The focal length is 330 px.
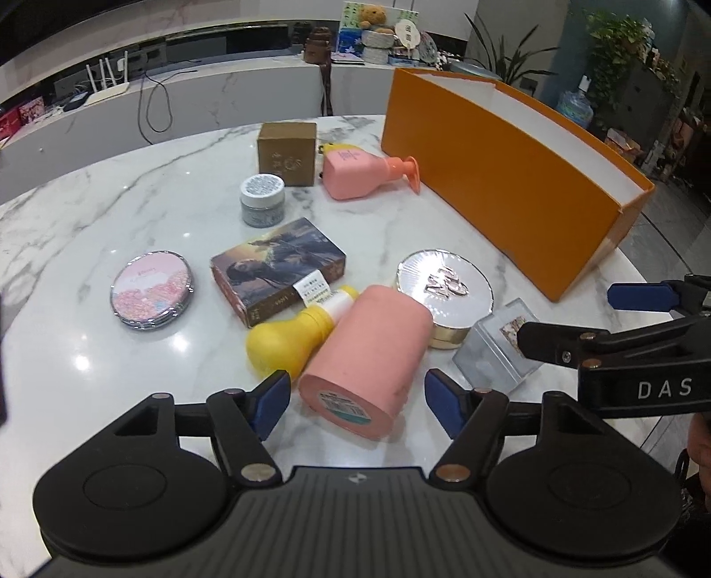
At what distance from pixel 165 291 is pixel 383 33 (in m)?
1.48

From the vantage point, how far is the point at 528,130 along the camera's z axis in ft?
1.35

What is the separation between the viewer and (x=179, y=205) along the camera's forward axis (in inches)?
11.71

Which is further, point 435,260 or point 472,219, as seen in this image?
point 472,219

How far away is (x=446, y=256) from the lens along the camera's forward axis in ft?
0.82

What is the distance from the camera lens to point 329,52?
1.10 metres

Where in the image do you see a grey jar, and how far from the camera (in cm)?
[262, 200], 26.6 cm

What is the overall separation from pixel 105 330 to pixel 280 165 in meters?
0.22

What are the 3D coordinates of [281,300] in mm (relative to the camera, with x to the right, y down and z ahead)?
(-52, 3, 224)

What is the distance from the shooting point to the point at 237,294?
0.686 ft

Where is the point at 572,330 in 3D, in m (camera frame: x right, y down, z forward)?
(0.092, 0.014, 0.120)

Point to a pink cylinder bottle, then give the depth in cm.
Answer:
[369, 356], 16.0 cm

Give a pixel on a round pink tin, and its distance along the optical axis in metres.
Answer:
[151,289], 0.214 metres

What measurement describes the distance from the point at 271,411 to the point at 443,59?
1.76 m

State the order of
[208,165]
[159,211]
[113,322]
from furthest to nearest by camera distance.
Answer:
1. [208,165]
2. [159,211]
3. [113,322]

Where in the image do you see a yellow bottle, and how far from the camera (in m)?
(289, 334), 0.183 m

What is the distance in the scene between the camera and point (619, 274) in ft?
1.07

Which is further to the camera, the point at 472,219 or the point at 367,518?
the point at 472,219

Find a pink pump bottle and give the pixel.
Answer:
(356,174)

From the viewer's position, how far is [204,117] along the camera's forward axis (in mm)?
1090

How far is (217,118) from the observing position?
111.9 centimetres

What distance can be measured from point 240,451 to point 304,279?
6.50 inches

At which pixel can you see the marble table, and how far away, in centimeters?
[133, 214], 28.4 centimeters
